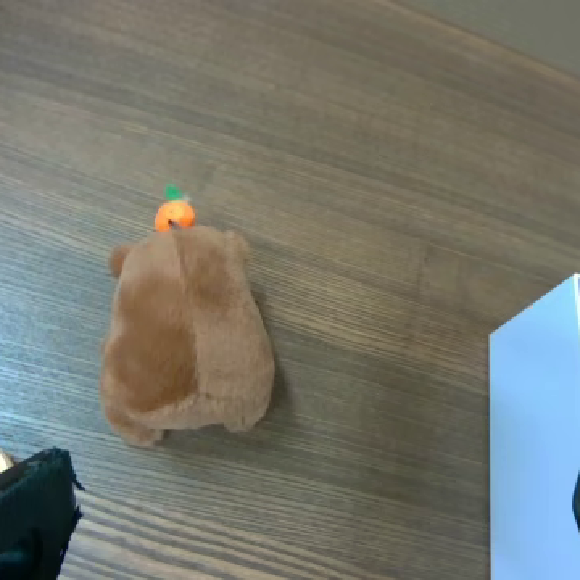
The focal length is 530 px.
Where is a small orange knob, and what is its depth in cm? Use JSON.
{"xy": [174, 216], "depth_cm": 28.3}
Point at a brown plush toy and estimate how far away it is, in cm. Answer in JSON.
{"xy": [189, 355], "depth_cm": 21.8}
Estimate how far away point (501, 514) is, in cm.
29.0
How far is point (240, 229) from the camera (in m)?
0.350
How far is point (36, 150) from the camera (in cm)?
33.7
